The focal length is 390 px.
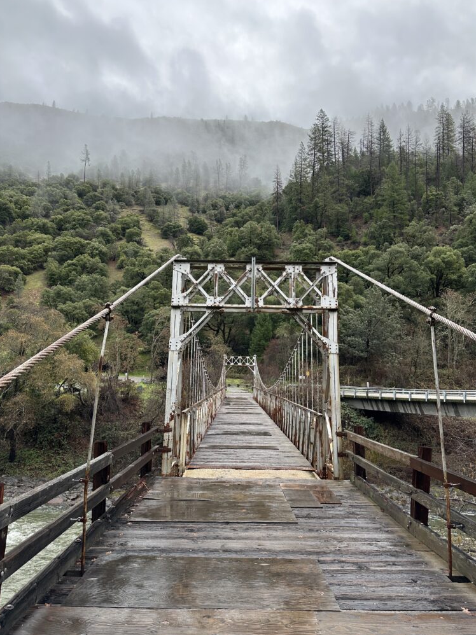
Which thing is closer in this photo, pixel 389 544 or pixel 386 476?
pixel 389 544

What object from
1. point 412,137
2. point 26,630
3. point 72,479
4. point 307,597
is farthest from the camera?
point 412,137

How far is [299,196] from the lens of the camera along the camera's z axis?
214ft

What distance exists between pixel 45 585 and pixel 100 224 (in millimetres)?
82155

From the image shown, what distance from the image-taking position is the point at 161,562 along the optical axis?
258cm

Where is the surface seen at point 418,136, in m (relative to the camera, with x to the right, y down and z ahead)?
(34.68, -34.82, 74.69)

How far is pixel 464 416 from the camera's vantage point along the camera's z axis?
18.5 m

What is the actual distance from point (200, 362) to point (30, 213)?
78661mm

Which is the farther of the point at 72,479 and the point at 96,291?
the point at 96,291

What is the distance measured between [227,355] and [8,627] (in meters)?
42.8

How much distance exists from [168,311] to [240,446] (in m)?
26.4

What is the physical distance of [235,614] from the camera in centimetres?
192

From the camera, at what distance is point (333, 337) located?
5.50 meters

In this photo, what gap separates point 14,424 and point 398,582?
2071cm

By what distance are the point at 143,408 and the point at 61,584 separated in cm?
2121

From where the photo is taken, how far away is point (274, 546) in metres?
2.91

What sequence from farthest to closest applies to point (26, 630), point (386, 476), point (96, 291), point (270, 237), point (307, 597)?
point (270, 237) → point (96, 291) → point (386, 476) → point (307, 597) → point (26, 630)

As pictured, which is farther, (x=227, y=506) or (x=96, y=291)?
(x=96, y=291)

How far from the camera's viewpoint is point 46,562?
10.9 metres

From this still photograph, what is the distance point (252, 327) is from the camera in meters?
46.2

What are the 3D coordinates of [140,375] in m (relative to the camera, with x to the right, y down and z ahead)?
(-8.96, 5.34, 35.58)

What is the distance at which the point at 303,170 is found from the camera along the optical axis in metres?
69.5

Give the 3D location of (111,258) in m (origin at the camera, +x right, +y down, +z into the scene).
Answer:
(-21.66, -10.20, 66.51)
